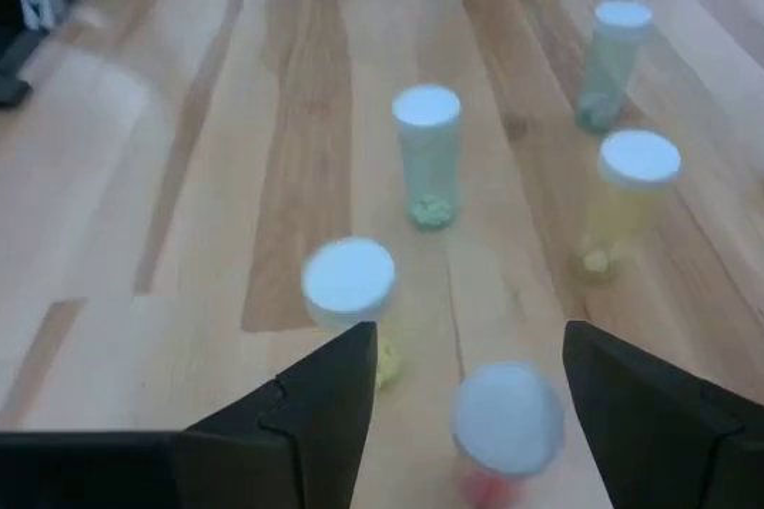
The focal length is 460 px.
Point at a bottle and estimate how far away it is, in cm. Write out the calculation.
Position in the image: (602, 113)
Opposite edges: (587, 62), (632, 71)
Apparent size = sqrt((632 - 587)**2 + (71 - 62)**2) = 46 px
Real size ~ 2.3 cm
Depth = focal length * real size / apparent size = 460 * 2.3 / 46 = 23.0 cm
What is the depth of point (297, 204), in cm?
23.4
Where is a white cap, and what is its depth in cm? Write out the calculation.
Position in the image: (640, 161)
Opposite edges: (599, 159), (680, 159)
Apparent size = 680 - 599 = 81 px
Real size ~ 2.7 cm
Depth = focal length * real size / apparent size = 460 * 2.7 / 81 = 15.3 cm
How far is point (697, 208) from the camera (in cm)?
22.3
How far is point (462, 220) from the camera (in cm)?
22.4
